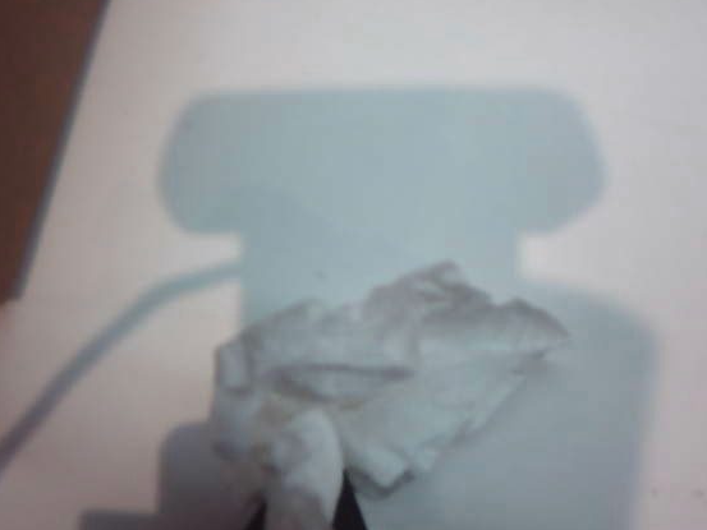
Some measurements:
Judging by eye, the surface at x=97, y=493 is 0.11 m from the camera.
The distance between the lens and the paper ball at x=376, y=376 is 0.10 m.
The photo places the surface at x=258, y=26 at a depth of 0.11 m.
